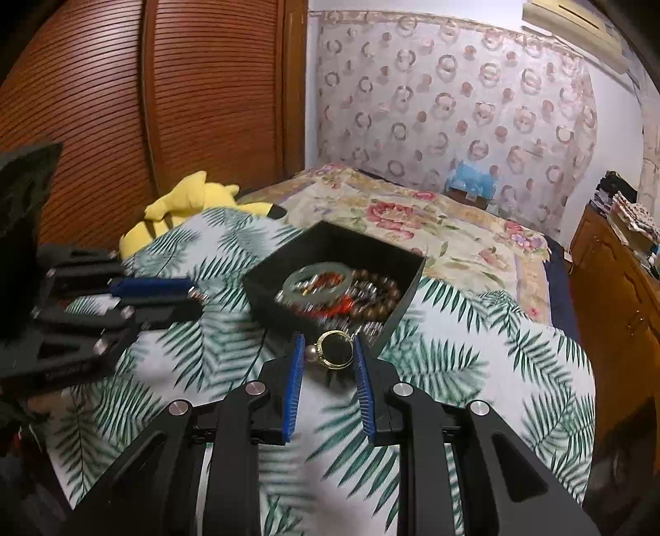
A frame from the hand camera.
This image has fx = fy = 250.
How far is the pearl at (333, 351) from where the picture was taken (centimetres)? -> 12.0 cm.
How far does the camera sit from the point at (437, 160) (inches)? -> The point at (437, 160) sits about 66.5 in away.
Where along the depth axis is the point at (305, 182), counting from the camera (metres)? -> I'd say 1.214 m.
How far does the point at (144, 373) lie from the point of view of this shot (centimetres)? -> About 19.0 cm.
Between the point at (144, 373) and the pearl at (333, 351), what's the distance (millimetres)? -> They're about 206 mm apart.
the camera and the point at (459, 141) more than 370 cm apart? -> No
